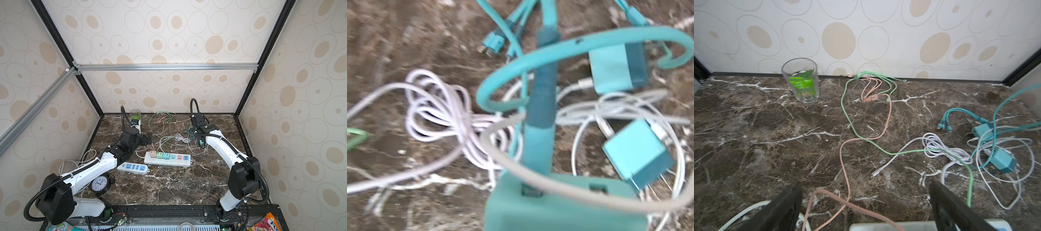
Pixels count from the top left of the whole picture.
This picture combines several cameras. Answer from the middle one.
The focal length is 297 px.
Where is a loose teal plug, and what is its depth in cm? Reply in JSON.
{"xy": [635, 154], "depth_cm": 24.0}
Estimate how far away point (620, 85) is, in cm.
25.3
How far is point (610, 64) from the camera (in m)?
0.249
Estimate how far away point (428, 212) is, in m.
0.260
